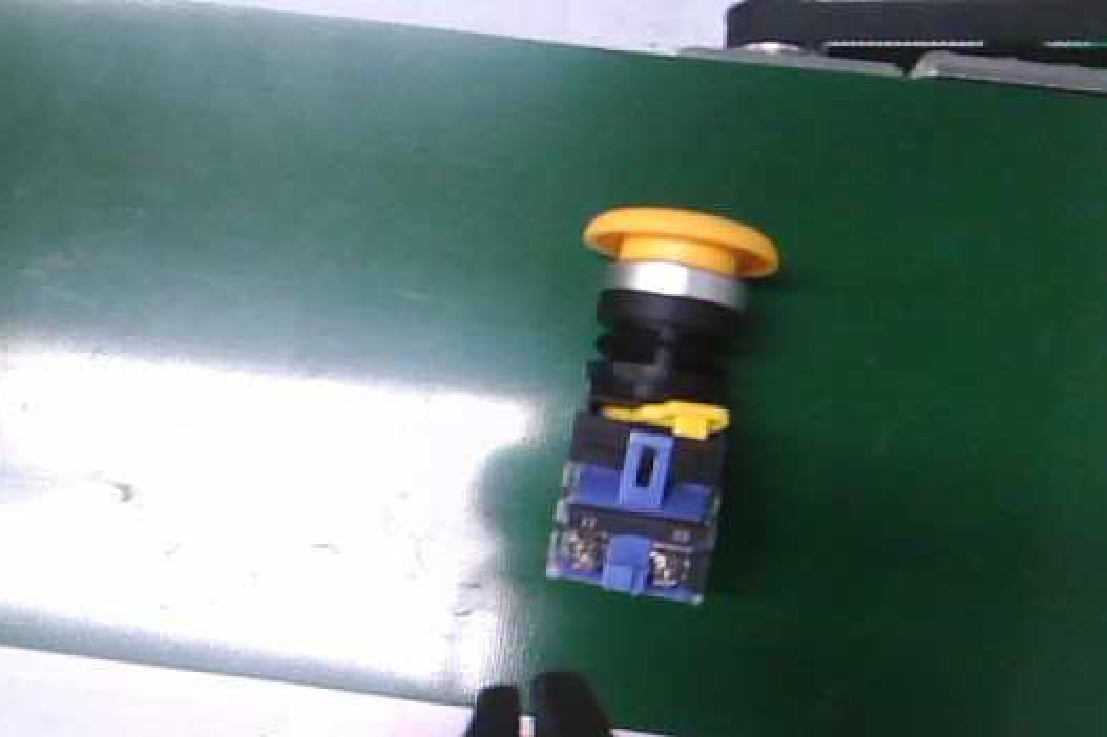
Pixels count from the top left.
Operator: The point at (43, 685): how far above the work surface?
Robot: roughly 0.000 meters
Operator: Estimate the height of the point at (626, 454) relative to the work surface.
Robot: roughly 0.082 meters
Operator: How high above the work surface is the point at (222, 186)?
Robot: roughly 0.055 meters
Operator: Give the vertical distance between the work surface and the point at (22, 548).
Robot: roughly 0.055 meters
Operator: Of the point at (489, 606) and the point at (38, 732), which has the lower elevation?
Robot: the point at (38, 732)
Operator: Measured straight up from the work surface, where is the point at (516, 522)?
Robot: roughly 0.057 meters
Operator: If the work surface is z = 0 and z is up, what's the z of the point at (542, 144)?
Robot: roughly 0.056 meters
